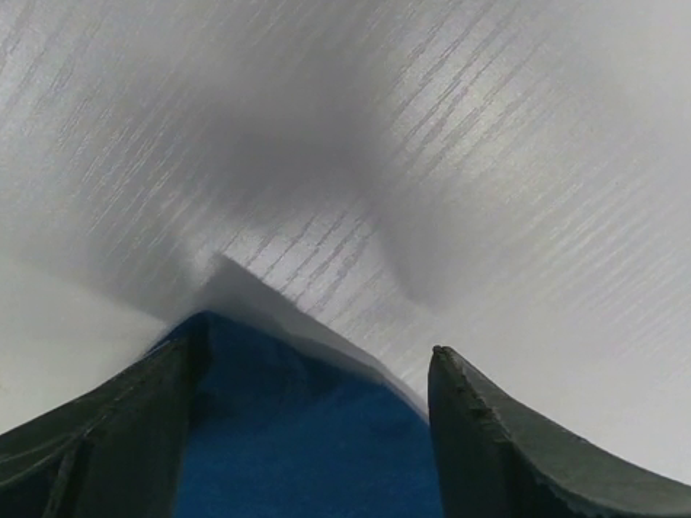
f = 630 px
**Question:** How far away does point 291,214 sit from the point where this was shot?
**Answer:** 14.1 centimeters

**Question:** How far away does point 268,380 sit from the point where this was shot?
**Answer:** 16.0 centimeters

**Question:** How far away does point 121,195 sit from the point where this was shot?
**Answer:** 13.4 centimeters

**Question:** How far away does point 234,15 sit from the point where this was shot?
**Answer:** 11.7 centimeters

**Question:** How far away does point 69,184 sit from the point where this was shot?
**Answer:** 13.1 centimeters

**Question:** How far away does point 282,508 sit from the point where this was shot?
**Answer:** 18.8 centimeters

